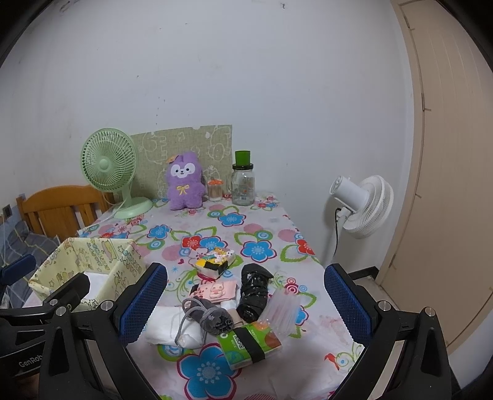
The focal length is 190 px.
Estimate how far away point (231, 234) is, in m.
0.497
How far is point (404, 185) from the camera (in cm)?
88.9
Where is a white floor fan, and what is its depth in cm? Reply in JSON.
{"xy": [360, 206], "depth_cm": 67.3}
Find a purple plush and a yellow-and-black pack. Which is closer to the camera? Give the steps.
Purple plush: pixel (185, 183), depth ≈ 63.6 cm
Yellow-and-black pack: pixel (216, 265), depth ≈ 34.8 cm
Comparison: 34.8 < 63.6
Closer to the camera: yellow-and-black pack
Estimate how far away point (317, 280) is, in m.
0.333
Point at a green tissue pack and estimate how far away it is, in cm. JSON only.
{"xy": [250, 342], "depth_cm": 20.2}
